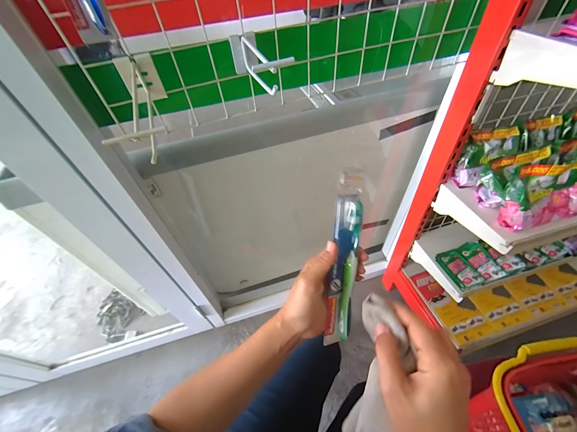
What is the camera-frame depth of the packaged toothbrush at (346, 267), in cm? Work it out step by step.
Opposite edges: (353, 169), (335, 343)
Real span across the view ≈ 22.2 cm
Apparent span = √((353 - 335)² + (343 - 169)²) = 175 px
Focal length ≈ 260 px
Depth = focal length · real span / apparent span = 260 · 22.2 / 175 = 33.0 cm
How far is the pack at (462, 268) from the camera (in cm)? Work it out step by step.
Opposite edges: (442, 252), (476, 287)
Real span across the view ≈ 15.0 cm
Apparent span = √((476 - 442)² + (287 - 252)²) = 49 px
Depth = focal length · real span / apparent span = 260 · 15.0 / 49 = 79.6 cm
